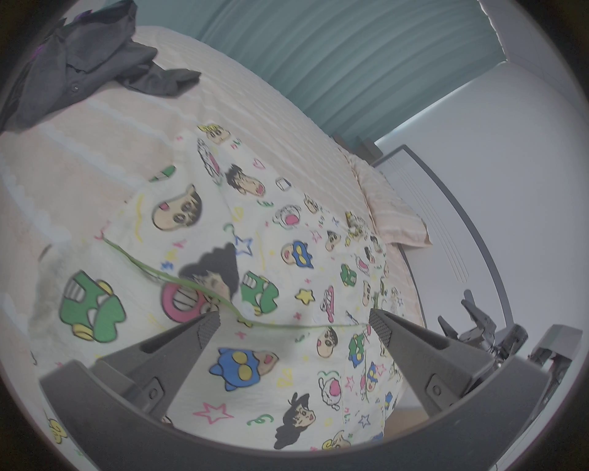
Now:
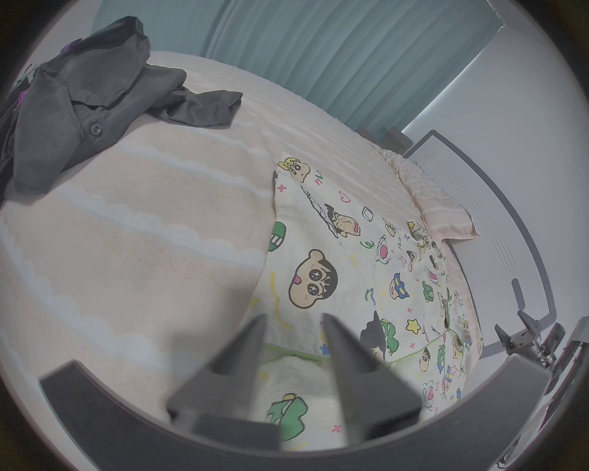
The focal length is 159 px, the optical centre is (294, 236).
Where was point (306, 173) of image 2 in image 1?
[224, 138]
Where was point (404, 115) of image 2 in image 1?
[380, 127]
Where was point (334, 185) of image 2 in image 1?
[251, 153]
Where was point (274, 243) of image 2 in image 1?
[156, 176]
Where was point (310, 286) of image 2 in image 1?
[177, 215]
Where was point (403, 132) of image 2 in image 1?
[376, 143]
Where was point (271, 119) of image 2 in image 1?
[222, 98]
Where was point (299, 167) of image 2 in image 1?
[220, 133]
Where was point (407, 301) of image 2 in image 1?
[308, 272]
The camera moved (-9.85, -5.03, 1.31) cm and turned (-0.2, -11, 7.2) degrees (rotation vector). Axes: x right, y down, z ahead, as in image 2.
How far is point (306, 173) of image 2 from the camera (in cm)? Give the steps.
Same point in image 1: (224, 138)
Lens distortion: too large to triangulate
Depth ≈ 21.5 cm
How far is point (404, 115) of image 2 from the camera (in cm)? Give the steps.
Same point in image 1: (380, 127)
Lens distortion: too large to triangulate
Depth ≈ 107.9 cm
